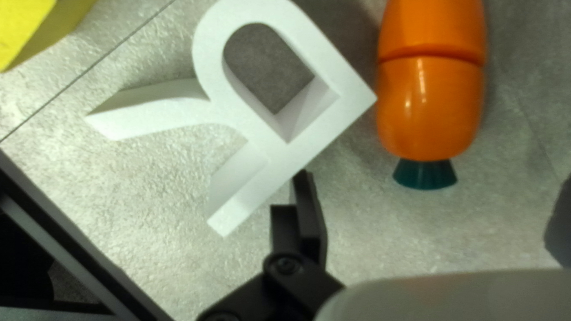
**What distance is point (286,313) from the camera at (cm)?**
I'd estimate 10 cm.

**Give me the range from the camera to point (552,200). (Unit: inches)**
Point (552,200) sits about 8 in away.

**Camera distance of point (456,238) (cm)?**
20 cm or so.

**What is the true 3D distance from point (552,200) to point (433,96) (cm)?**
Roughly 10 cm.

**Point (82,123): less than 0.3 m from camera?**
Yes

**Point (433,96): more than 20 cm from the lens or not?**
No

